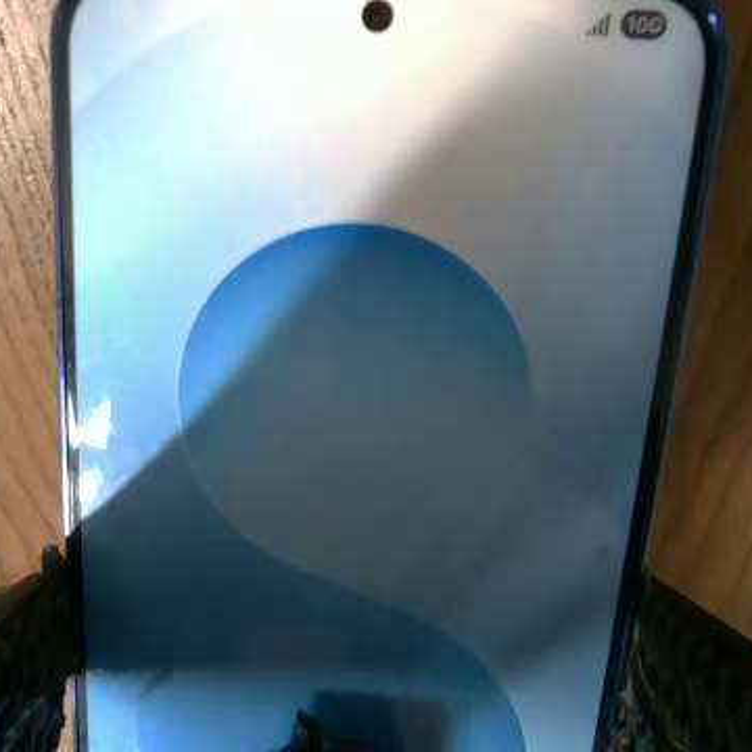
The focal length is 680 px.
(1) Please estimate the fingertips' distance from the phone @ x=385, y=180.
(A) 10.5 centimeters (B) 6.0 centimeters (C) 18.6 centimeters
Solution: (B)
